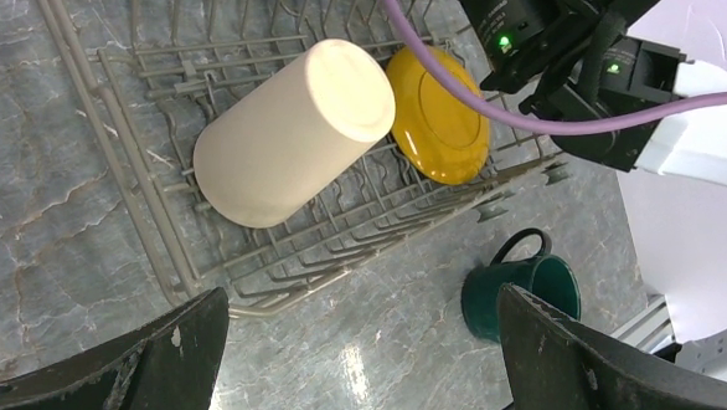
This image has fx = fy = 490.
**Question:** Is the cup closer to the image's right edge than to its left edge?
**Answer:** Yes.

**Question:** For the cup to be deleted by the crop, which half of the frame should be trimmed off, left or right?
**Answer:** Right.

